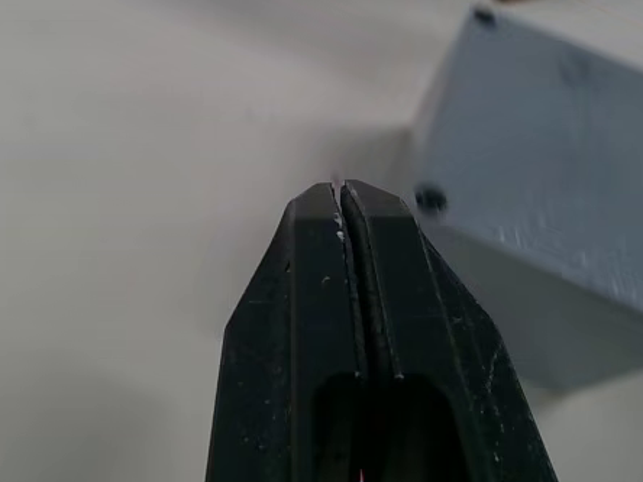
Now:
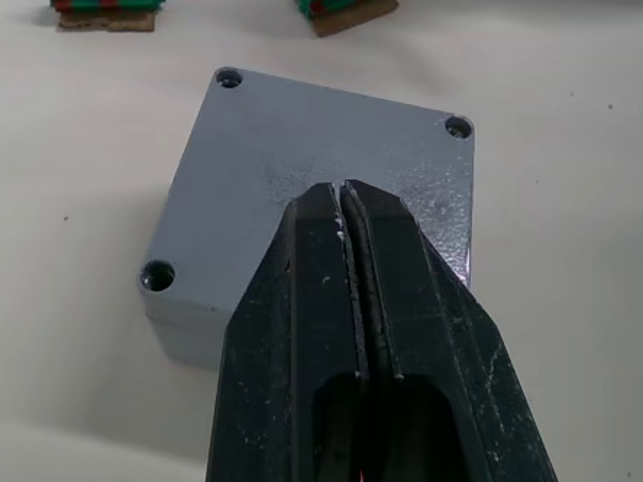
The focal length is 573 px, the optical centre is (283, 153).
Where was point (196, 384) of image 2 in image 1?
hidden
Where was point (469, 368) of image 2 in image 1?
on the gripper
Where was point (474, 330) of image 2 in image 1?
on the gripper
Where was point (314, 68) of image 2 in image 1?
hidden
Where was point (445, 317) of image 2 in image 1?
on the gripper
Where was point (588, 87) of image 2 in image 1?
out of view
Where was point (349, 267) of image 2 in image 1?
on the gripper
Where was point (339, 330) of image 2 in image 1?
on the gripper
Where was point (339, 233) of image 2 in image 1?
on the gripper
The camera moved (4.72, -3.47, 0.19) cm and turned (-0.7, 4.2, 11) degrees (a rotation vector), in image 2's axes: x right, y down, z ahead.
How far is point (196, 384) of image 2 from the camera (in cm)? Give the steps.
Same point in image 1: hidden, so can't triangulate
Depth by eye ≈ 16.4 cm
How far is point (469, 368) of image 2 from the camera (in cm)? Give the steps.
Same point in image 1: it moves with the camera, so can't triangulate
Depth by eye ≈ 5.9 cm
